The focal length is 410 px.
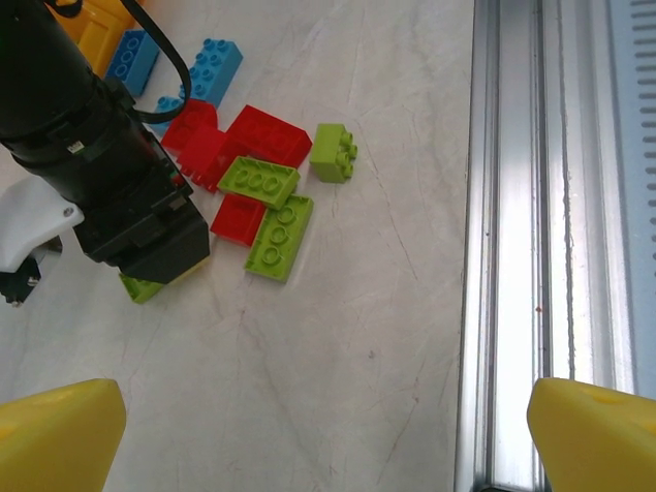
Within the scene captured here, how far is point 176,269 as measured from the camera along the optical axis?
273mm

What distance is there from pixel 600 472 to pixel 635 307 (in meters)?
0.20

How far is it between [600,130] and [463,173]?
0.09m

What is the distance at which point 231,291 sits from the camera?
0.992 ft

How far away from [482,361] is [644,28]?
0.841 ft

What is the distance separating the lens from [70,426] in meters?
0.07

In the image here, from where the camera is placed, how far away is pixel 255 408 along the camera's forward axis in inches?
10.60

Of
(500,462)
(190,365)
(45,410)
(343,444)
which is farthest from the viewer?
(190,365)

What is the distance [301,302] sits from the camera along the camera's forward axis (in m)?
0.28

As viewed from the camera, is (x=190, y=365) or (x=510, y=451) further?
(x=190, y=365)

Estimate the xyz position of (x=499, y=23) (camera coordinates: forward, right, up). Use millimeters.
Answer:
(315, 133, 173)

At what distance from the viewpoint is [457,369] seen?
24.3 cm

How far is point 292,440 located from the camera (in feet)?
0.84

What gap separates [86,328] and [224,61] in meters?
0.26

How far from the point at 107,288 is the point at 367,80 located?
276mm

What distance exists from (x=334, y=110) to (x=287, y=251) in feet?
0.41

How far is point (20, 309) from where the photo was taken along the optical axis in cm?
35.7

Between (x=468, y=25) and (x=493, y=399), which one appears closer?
(x=493, y=399)

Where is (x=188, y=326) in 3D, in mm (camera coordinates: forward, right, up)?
(303, -105, -60)

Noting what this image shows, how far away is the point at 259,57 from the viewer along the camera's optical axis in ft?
1.23

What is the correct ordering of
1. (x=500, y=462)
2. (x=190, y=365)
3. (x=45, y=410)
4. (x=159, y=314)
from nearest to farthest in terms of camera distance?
(x=45, y=410), (x=500, y=462), (x=190, y=365), (x=159, y=314)

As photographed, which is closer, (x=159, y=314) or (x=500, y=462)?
(x=500, y=462)

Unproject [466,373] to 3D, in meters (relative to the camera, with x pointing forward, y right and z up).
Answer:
(0.241, 0.082, -0.076)
